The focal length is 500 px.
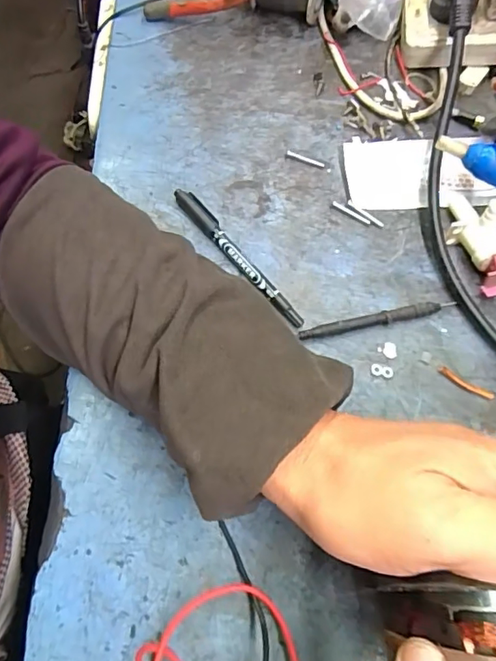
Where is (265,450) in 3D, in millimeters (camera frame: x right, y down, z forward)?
(6, 50, 228)

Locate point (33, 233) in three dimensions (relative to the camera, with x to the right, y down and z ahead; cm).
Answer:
(-12.7, -5.7, 28.1)

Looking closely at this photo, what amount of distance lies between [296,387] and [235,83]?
309 mm

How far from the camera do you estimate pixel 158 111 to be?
1.346 feet

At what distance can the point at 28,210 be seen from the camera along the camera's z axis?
11.10 inches

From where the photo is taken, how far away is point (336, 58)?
438 millimetres

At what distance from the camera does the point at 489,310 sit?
376 millimetres

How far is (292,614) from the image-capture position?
309mm

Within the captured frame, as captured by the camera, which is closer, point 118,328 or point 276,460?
point 276,460

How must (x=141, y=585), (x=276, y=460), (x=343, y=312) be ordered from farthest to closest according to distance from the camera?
(x=343, y=312) → (x=141, y=585) → (x=276, y=460)

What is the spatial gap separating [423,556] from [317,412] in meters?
0.064

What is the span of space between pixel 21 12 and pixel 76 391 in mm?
1776

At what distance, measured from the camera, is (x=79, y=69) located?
1418 millimetres

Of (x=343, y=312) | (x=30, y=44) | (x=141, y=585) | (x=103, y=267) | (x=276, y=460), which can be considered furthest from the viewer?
(x=30, y=44)

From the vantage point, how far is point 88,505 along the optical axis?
1.022 ft

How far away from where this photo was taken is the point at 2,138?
10.60 inches

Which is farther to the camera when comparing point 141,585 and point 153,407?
point 141,585

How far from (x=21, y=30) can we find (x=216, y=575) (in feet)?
6.173

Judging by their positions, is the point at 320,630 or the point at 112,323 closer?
the point at 112,323

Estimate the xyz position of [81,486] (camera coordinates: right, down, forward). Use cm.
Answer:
(-10.3, 9.4, 31.4)

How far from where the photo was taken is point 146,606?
0.301 meters

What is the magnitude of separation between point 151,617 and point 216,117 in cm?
36.0

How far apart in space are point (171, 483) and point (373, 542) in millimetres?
146
